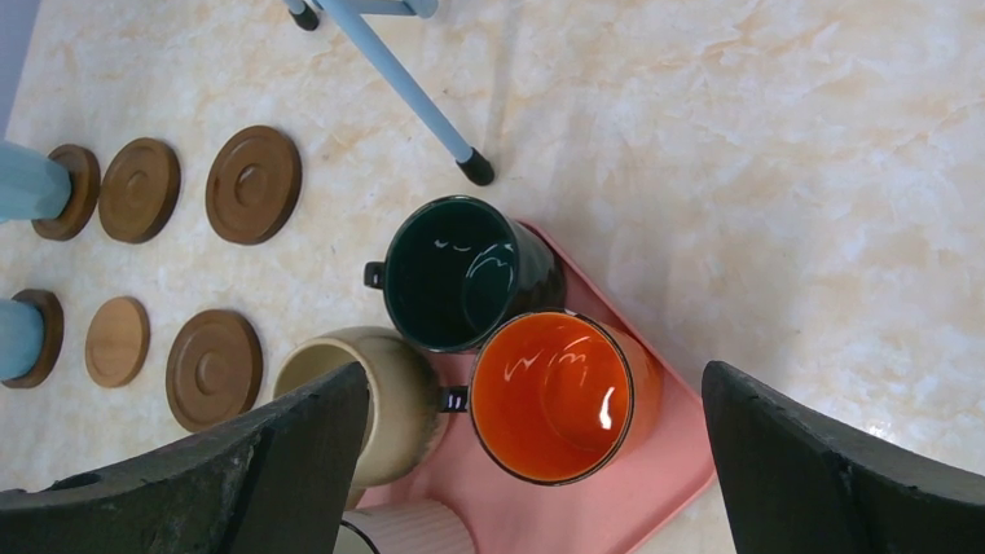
Tell me how far the end effector's fingertips are from the dark green cup seen at [466, 273]. I need it in m. Number only.
=> 0.251
Tell me how far the end effector's fingertips are from the beige cup seen at [405, 422]. I need it in m. Number only.
=> 0.197
Tell me how far the end effector's fingertips are from the orange cup seen at [562, 396]. I need it in m. Number only.
=> 0.210
